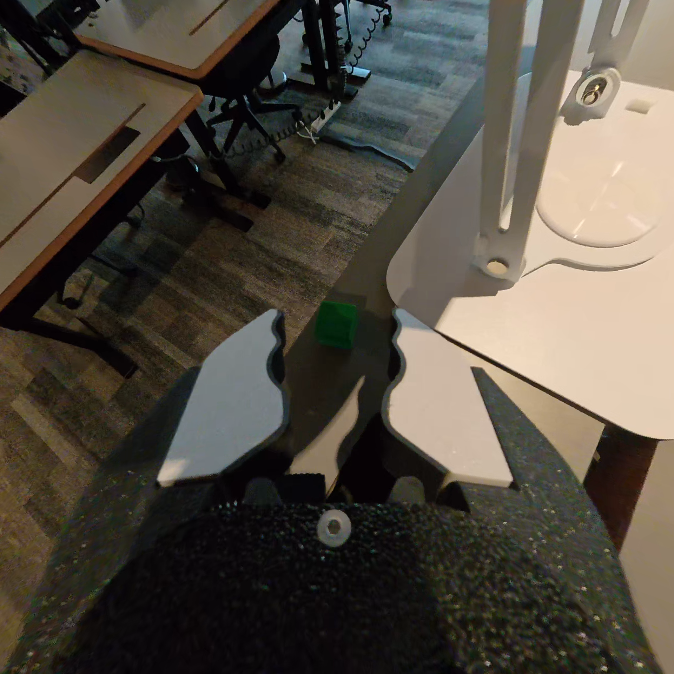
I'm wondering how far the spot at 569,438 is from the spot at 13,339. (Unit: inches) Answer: The distance is about 100.0 inches.
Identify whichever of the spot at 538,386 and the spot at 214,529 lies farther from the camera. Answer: It's the spot at 538,386.
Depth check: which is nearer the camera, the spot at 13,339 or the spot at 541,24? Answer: The spot at 541,24, by the look of it.
